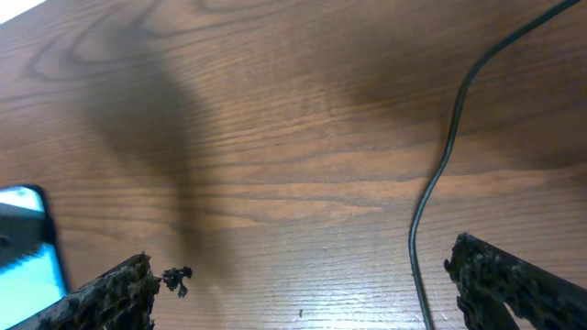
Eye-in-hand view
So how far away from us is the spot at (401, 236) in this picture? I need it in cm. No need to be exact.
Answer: 23
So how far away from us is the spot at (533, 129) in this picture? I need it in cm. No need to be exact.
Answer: 21
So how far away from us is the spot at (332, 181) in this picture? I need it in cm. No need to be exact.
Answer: 25
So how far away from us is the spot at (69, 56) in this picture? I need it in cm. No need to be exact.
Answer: 39
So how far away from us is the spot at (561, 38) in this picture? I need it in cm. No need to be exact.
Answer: 21
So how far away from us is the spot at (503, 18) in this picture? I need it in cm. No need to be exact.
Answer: 22
